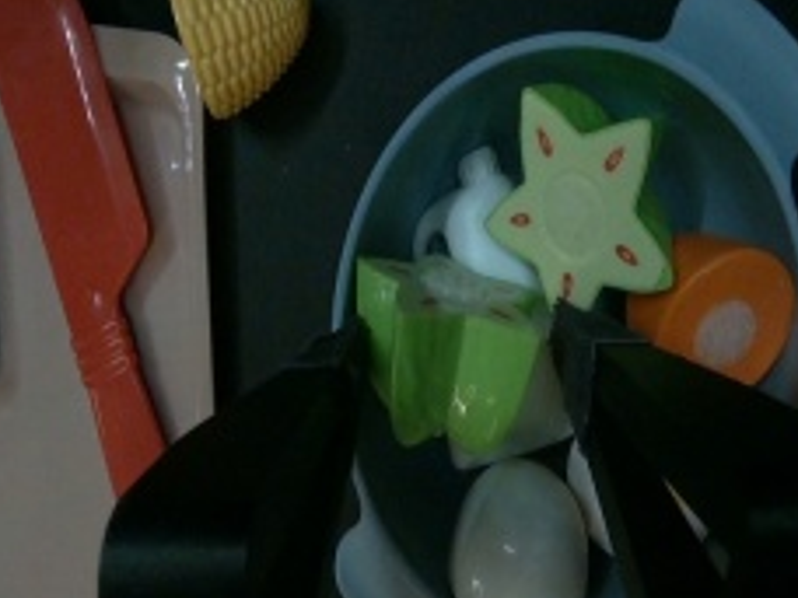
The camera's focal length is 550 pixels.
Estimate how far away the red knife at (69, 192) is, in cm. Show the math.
True size ≈ 3.7 cm
Edge pixels: (32, 203), (129, 175)
Apparent size = √((129 − 32)² + (203 − 175)²) = 101 px
Distance = focal length × true size ÷ apparent size = 550 × 3.7 ÷ 101 = 20.1 cm
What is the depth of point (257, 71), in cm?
17.1
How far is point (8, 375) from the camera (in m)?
0.206
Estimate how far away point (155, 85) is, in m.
0.186
